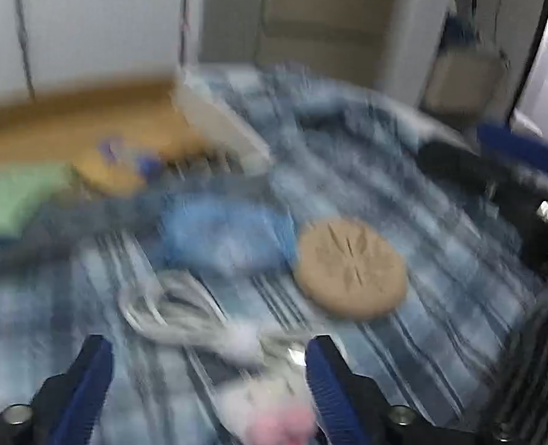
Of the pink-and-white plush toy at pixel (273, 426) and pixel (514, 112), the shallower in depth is the pink-and-white plush toy at pixel (273, 426).
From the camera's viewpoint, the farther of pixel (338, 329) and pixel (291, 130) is pixel (291, 130).
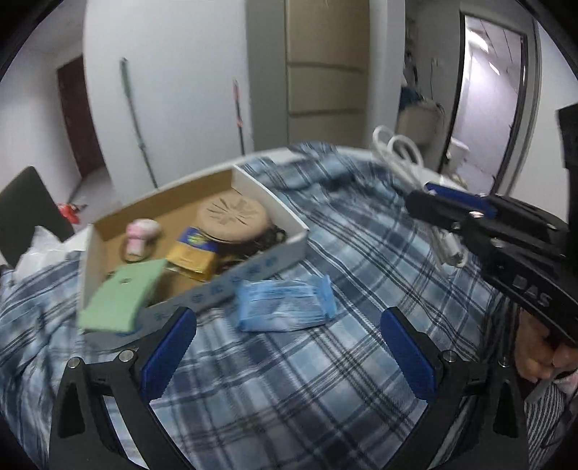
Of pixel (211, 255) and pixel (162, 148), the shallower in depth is pixel (211, 255).
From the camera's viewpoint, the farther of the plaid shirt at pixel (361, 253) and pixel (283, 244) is the plaid shirt at pixel (361, 253).
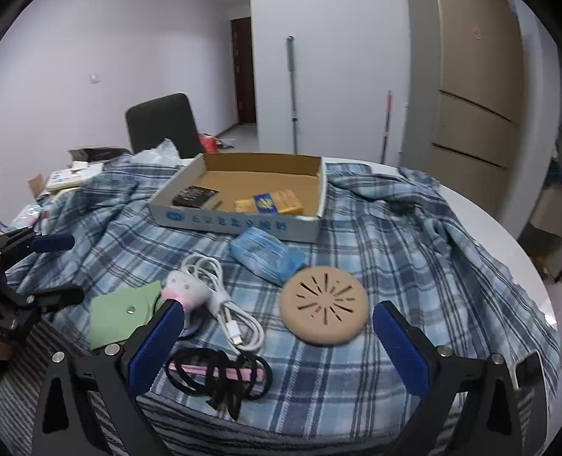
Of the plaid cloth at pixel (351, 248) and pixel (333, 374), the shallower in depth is pixel (333, 374).
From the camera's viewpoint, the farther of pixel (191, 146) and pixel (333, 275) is pixel (191, 146).
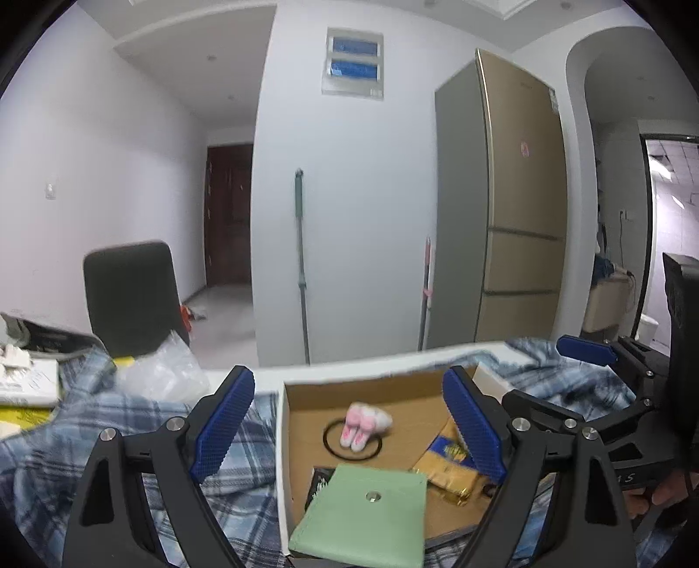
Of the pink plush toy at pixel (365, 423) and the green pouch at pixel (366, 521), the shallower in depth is the green pouch.
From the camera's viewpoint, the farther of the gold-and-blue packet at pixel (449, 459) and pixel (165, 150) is pixel (165, 150).
